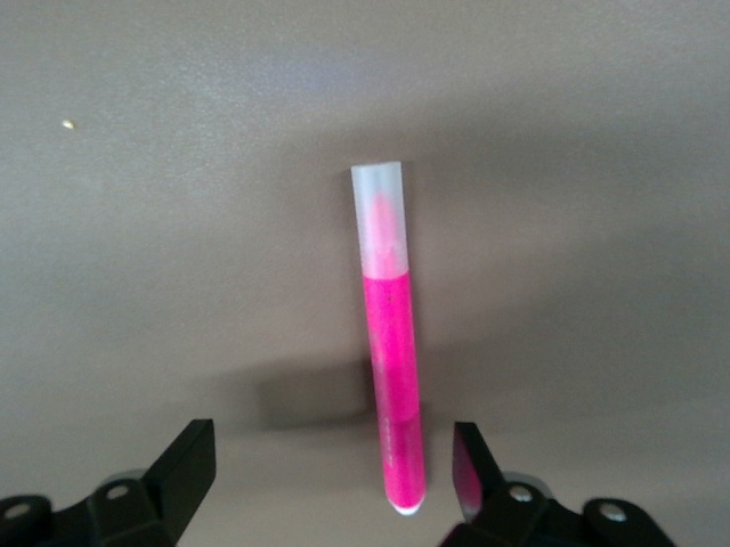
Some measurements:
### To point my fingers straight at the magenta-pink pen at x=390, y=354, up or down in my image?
Up.

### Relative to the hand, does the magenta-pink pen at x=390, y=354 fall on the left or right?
Right.

